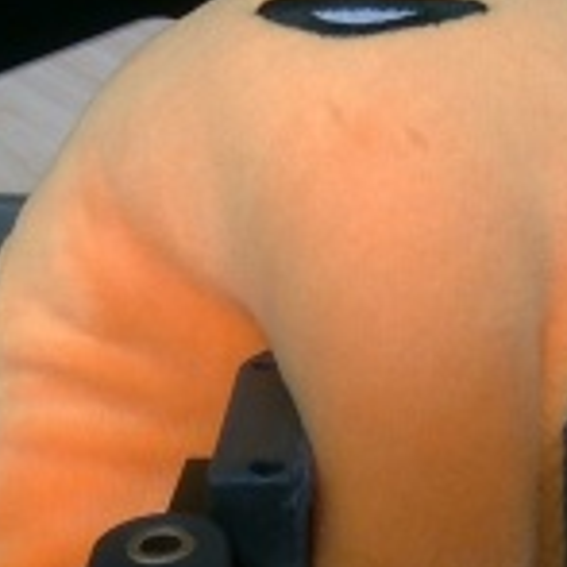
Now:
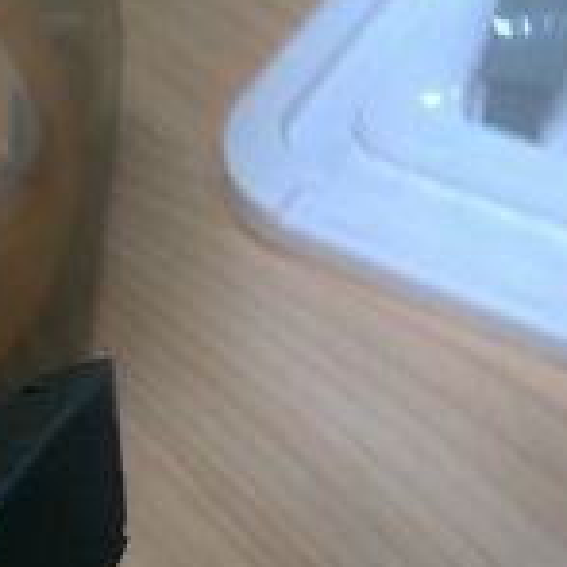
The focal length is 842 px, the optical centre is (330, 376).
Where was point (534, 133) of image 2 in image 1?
out of view
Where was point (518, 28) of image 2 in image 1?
hidden
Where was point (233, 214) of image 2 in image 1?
out of view
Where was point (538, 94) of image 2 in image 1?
out of view
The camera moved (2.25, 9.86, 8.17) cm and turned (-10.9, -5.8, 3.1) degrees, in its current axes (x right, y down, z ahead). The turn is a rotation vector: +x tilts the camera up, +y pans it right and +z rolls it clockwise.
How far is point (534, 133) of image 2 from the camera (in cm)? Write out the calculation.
Match in image 1: out of view, so can't triangulate
Estimated depth ≈ 24.6 cm
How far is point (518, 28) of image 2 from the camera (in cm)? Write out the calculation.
Match in image 1: hidden, so can't triangulate
Estimated depth ≈ 24.0 cm
